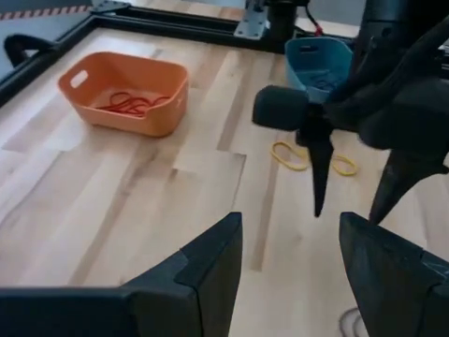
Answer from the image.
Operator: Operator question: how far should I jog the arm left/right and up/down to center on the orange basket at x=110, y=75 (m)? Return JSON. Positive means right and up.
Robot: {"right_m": -0.242, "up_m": 0.037}
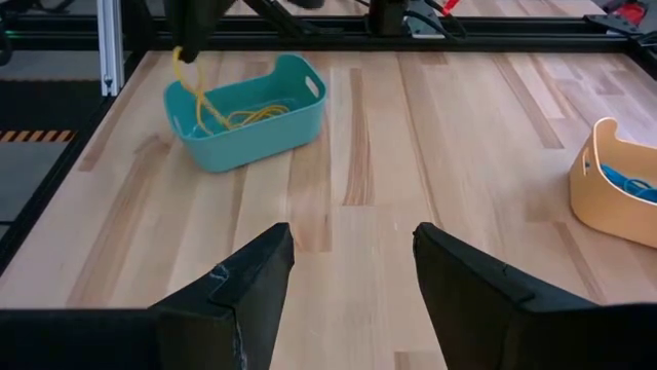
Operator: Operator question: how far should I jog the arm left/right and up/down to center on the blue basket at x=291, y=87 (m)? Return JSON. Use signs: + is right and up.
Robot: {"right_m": -0.055, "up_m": 0.021}
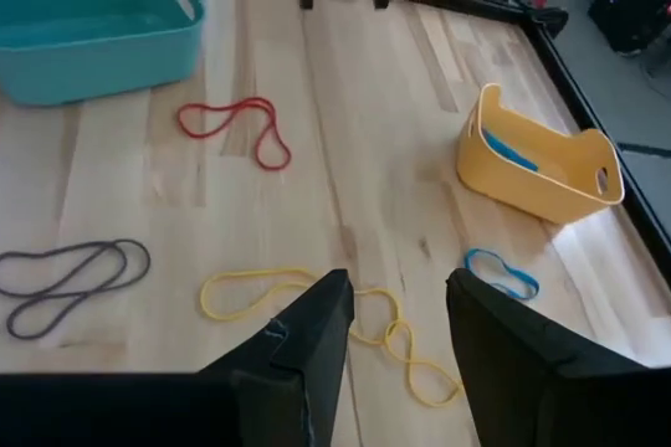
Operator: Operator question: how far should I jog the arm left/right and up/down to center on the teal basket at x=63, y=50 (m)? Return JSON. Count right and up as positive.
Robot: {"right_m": -0.207, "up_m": 0.067}
